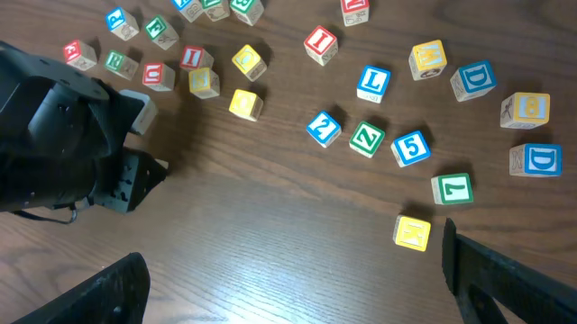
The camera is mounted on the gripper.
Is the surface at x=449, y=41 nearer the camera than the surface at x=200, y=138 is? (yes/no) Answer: Yes
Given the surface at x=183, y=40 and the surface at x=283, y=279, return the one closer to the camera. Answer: surface at x=283, y=279
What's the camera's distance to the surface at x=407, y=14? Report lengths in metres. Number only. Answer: 0.36
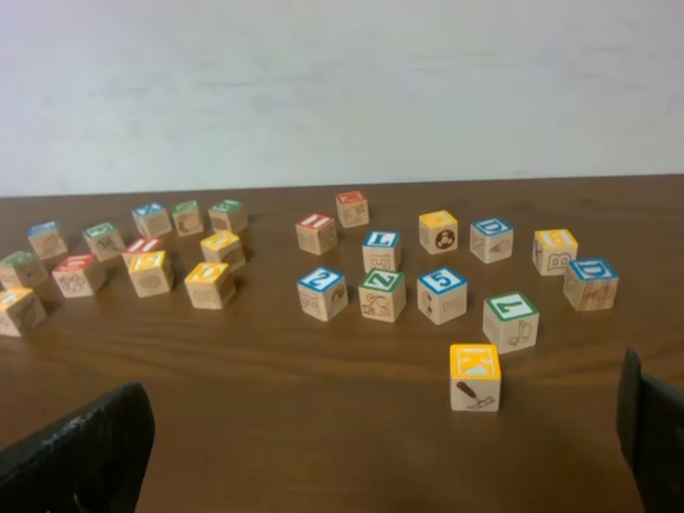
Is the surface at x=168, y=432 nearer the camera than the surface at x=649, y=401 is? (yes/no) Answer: No
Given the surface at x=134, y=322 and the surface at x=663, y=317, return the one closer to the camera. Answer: surface at x=663, y=317
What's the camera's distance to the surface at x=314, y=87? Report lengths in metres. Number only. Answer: 0.57
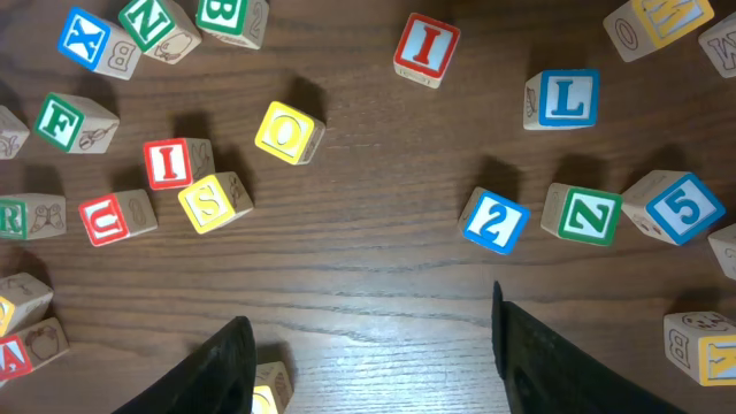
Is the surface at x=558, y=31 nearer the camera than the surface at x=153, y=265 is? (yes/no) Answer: Yes
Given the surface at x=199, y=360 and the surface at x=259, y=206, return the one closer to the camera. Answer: surface at x=199, y=360
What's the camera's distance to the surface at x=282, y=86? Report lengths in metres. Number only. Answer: 0.25
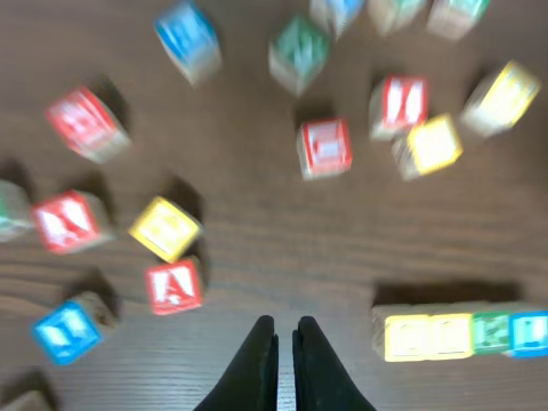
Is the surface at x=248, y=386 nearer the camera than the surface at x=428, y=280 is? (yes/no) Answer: Yes
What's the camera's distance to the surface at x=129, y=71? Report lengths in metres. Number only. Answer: 0.27
